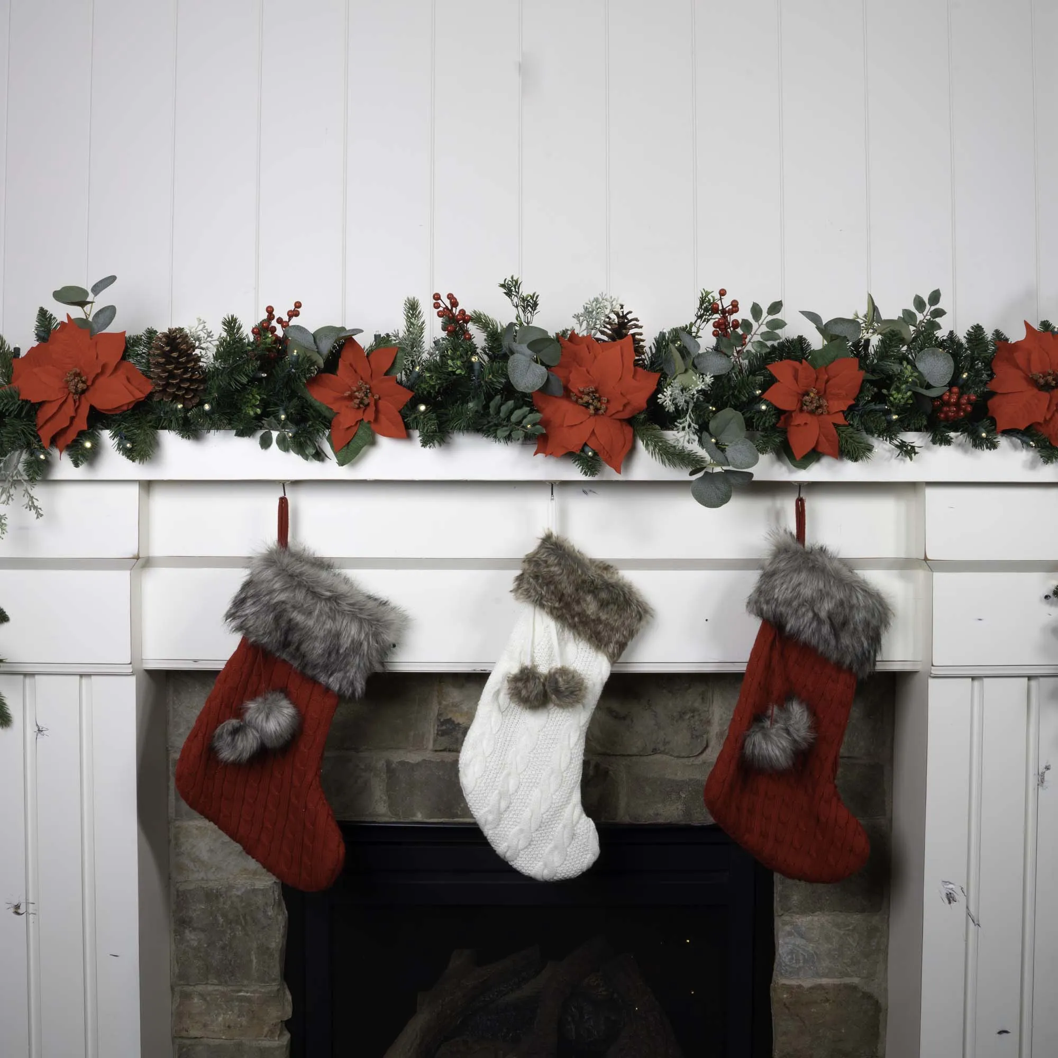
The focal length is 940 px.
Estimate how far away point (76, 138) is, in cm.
144.1
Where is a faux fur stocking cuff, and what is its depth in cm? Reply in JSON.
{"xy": [315, 618], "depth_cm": 128.8}
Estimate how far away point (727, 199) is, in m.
1.45
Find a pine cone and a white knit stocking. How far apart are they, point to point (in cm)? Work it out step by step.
Pine cone: at (176, 367), depth ≈ 127.5 cm
White knit stocking: at (533, 754), depth ≈ 129.9 cm
Difference across the image ≈ 71.6 cm
Depth difference = 129.9 - 127.5 = 2.4 cm
Distance = sqrt(difference across the image^2 + depth difference^2) = sqrt(71.6^2 + 2.4^2) = 71.6 cm
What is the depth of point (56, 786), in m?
1.37
